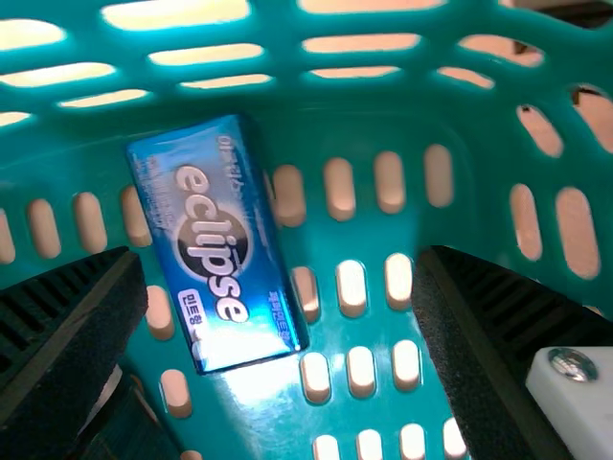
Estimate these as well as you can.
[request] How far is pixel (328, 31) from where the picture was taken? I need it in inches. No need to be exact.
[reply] 3 inches.
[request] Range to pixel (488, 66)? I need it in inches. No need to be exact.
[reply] 4 inches.
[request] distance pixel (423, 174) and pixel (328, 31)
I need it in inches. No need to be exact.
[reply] 3 inches.
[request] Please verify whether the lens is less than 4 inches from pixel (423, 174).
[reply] Nope.
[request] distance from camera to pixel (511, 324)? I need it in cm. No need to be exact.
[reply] 8 centimeters.
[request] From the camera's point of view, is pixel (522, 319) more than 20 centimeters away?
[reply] Nope.
